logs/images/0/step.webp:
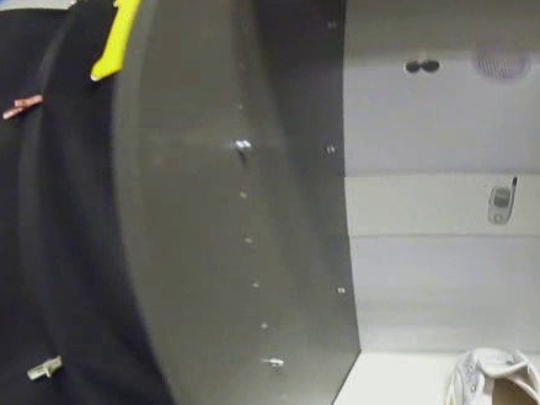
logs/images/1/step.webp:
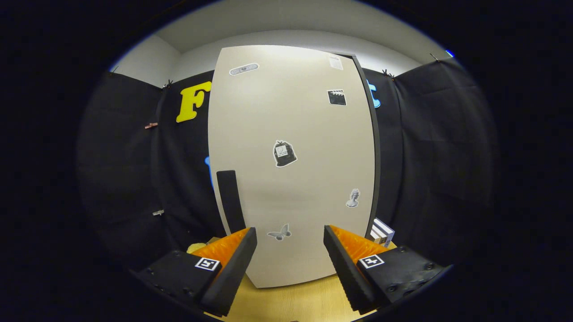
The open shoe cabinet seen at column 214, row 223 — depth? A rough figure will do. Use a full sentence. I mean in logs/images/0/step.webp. The image puts the open shoe cabinet seen at column 214, row 223 at a depth of 22 centimetres.
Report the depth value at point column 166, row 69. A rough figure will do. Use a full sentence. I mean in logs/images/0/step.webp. The camera depth at point column 166, row 69 is 18 centimetres.
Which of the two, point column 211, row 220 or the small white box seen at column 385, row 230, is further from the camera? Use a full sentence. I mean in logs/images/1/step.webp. Of point column 211, row 220 and the small white box seen at column 385, row 230, the camera is farther from point column 211, row 220.
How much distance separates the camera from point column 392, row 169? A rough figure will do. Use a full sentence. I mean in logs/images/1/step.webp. Relative to the camera, point column 392, row 169 sits at a depth of 81 centimetres.
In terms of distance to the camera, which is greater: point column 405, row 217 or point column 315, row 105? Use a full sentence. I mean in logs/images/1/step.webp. As for point column 405, row 217 and point column 315, row 105, the farther away is point column 405, row 217.
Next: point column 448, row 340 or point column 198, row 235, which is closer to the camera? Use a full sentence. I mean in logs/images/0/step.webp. The nearer to the camera, of point column 448, row 340 and point column 198, row 235, is point column 198, row 235.
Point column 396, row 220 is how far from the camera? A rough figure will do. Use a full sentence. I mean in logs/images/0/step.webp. The z-distance from the camera to point column 396, row 220 is 40 centimetres.
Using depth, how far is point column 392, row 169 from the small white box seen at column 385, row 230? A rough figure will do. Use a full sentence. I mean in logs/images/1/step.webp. From point column 392, row 169 to the small white box seen at column 385, row 230 it is 55 centimetres.
